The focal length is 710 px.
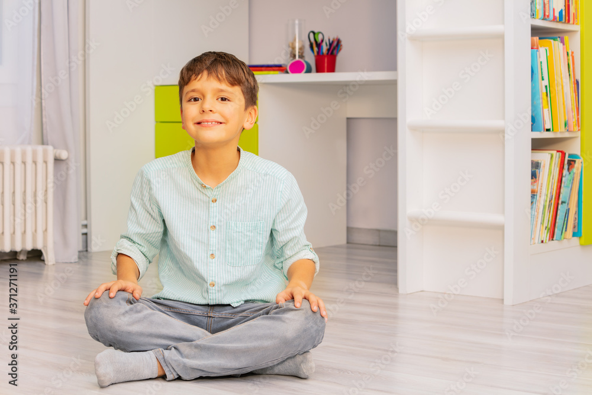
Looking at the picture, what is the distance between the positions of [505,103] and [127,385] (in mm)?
1293

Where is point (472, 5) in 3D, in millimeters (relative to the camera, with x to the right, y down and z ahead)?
(517, -565, 2080)

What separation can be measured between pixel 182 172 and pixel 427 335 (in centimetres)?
70

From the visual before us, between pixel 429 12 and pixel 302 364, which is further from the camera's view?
pixel 429 12

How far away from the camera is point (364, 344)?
1.56m

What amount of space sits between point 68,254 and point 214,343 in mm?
1719

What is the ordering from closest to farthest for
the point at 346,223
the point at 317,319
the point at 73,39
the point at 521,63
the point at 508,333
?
the point at 317,319, the point at 508,333, the point at 521,63, the point at 73,39, the point at 346,223

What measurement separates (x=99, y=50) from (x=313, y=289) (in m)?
1.45

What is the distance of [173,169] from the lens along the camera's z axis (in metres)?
1.39

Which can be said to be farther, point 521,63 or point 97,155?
point 97,155

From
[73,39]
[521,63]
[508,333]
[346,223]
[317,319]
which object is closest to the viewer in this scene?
[317,319]

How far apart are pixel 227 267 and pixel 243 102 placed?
12.5 inches

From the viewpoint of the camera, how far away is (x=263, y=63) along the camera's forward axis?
3512mm

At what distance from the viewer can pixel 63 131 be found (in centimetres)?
280

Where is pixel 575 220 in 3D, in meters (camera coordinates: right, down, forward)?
(0.88, 0.07, 2.22)

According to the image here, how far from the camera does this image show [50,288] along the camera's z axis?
7.26ft

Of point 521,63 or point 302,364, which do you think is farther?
point 521,63

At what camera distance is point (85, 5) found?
9.59ft

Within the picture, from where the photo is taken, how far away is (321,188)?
318 centimetres

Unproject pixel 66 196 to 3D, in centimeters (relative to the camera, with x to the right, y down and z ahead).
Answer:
(-91, 0, 282)

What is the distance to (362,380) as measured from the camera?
1.30 m

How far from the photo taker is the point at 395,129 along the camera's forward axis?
313 cm

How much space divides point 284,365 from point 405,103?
3.58ft
